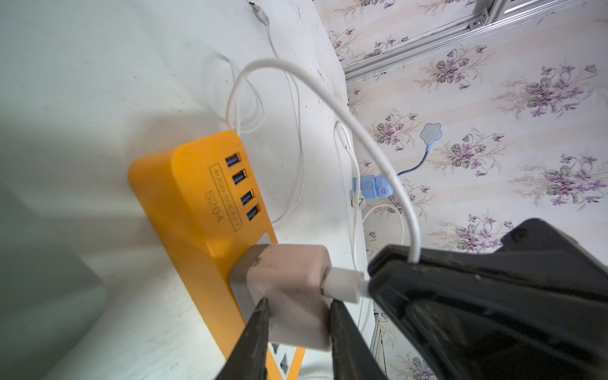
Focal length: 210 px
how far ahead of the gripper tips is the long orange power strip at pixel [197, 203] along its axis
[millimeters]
15 mm
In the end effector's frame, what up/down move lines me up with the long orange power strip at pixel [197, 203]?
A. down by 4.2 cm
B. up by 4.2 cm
B.
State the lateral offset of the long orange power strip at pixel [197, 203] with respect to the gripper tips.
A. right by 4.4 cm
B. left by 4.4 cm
B.
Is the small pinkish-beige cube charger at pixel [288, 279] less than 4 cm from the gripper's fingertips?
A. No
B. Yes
B.
